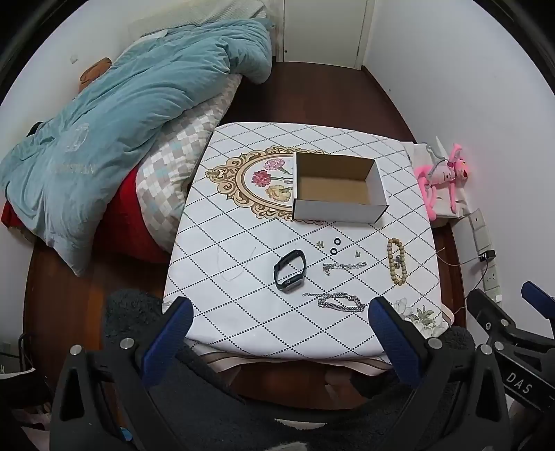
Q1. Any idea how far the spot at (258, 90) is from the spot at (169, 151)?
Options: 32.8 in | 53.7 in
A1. 53.7 in

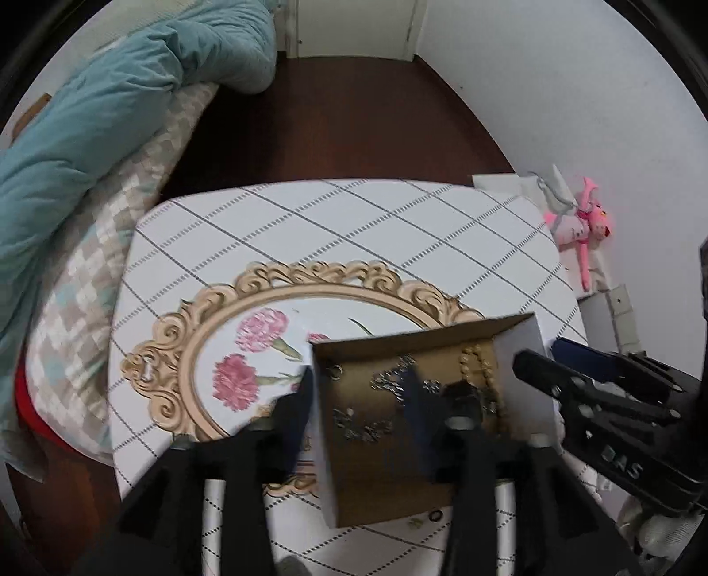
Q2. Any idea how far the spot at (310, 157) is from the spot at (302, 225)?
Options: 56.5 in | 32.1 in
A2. 32.1 in

